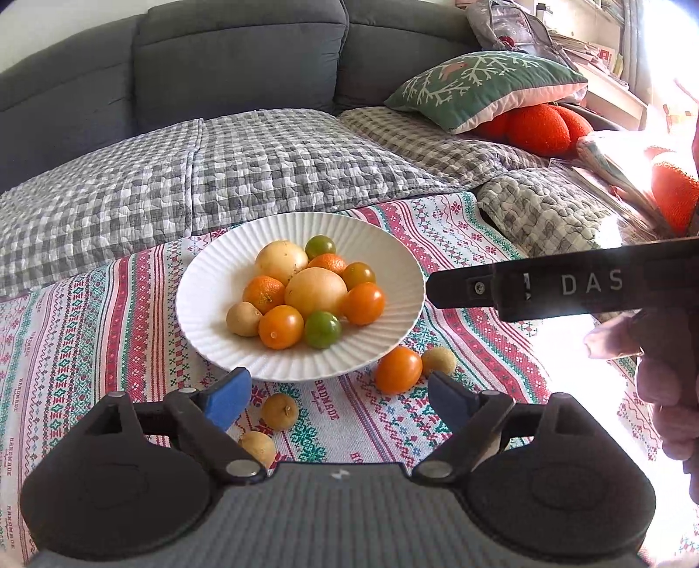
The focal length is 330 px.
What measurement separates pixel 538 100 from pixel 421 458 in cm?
66.7

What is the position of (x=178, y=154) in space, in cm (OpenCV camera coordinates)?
(-25.7, -23.0, 43.8)

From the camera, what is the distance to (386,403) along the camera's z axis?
23.1 centimetres

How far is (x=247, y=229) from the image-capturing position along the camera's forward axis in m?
0.329

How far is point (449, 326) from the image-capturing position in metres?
0.287

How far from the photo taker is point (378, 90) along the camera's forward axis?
30.29 inches

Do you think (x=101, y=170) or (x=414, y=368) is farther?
(x=101, y=170)

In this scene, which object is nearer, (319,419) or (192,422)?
(192,422)

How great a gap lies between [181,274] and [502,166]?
0.507m

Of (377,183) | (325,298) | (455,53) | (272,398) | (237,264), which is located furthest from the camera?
(455,53)

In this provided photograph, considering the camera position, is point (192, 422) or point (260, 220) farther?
point (260, 220)

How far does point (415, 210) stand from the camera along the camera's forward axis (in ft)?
1.302

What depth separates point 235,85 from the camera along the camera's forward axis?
2.209 feet

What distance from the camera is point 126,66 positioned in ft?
1.887

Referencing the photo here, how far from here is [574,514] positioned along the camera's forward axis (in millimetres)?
37

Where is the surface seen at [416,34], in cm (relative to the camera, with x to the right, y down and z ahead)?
(23.0, -79.6, 72.0)

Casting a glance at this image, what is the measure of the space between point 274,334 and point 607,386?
30.6 centimetres

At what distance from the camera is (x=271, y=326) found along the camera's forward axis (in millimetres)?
227

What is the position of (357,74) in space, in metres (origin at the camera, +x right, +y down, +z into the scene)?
(0.048, -0.623, 0.746)

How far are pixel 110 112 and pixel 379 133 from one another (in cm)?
71.6

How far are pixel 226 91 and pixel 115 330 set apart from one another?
2.306ft

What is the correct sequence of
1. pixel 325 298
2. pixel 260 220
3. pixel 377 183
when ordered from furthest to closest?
pixel 377 183, pixel 260 220, pixel 325 298

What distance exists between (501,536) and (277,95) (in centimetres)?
90.6
